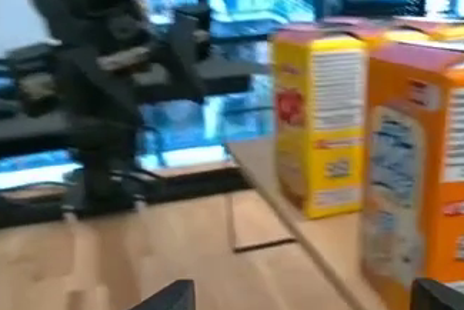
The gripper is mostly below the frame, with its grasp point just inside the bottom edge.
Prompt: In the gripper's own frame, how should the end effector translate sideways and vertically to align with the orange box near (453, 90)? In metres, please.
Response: Move 0.056 m to the right and 0.040 m up.

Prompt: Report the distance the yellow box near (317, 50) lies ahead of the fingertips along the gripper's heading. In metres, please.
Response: Looks like 0.209 m.

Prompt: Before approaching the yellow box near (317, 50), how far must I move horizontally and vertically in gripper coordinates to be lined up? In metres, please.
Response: To center the yellow box near (317, 50) on the tool axis, the gripper moves 0.022 m to the right and 0.052 m up.

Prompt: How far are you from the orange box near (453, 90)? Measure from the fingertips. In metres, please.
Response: 0.101 m, roughly.

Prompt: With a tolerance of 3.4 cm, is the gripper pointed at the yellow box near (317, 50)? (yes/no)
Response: No.

